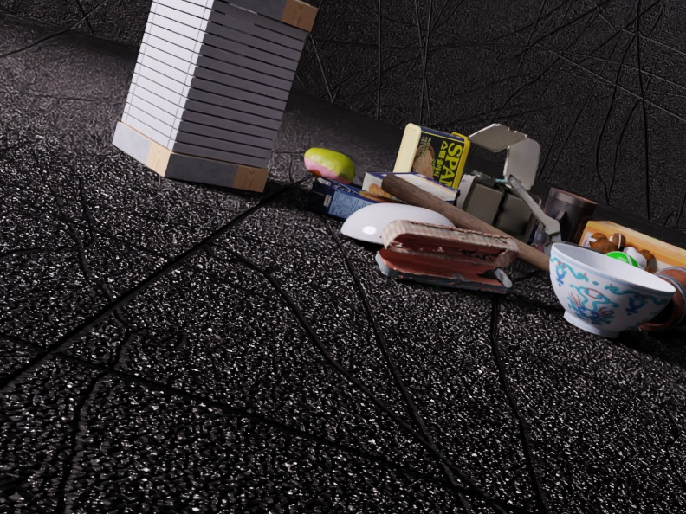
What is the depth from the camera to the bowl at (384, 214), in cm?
95.8
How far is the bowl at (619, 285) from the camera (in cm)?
90.1
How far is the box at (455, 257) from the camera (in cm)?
87.3
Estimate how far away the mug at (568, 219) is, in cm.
130.1
